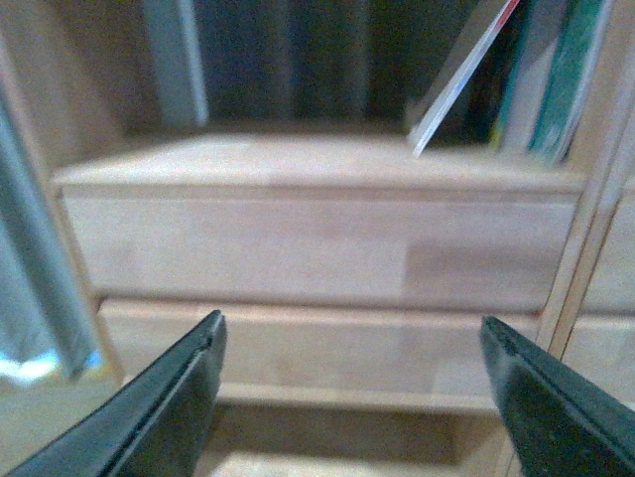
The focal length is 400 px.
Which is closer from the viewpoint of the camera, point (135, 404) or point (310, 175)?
point (135, 404)

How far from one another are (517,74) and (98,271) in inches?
22.04

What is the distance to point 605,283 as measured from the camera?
0.448 m

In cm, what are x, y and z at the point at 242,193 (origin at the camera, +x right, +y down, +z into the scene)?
(-8.2, -5.6, 43.8)

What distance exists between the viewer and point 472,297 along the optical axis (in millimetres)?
474

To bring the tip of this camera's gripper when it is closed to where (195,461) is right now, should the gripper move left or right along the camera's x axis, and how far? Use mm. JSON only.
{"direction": "left", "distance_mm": 36}

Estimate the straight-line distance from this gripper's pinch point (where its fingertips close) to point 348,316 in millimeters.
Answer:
404

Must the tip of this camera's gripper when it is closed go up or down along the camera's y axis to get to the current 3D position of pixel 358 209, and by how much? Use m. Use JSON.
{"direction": "up", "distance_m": 0.059}

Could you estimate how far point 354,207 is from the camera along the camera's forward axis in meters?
0.433

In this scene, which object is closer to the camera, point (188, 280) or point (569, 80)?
point (569, 80)

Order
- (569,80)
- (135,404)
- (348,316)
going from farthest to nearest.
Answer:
(348,316)
(569,80)
(135,404)

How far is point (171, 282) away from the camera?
0.504 metres

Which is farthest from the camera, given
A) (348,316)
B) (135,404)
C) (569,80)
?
(348,316)

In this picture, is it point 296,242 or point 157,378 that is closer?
point 157,378

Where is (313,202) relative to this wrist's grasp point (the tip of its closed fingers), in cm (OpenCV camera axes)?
(-1.3, -6.7, 33.6)

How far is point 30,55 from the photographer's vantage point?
409 millimetres

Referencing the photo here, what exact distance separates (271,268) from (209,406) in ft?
1.284

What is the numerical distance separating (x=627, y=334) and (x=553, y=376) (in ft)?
1.705

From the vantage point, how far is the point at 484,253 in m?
0.445

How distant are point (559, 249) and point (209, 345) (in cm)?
45.0

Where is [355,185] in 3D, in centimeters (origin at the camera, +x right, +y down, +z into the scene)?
(4.0, -6.2, 41.6)

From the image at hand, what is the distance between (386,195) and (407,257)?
0.082m

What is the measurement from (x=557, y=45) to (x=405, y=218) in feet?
0.791

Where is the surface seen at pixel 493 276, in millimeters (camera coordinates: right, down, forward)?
(205, 38, 458)

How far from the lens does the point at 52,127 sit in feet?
1.448

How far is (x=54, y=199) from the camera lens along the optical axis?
1.503ft

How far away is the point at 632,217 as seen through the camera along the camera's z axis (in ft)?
1.319
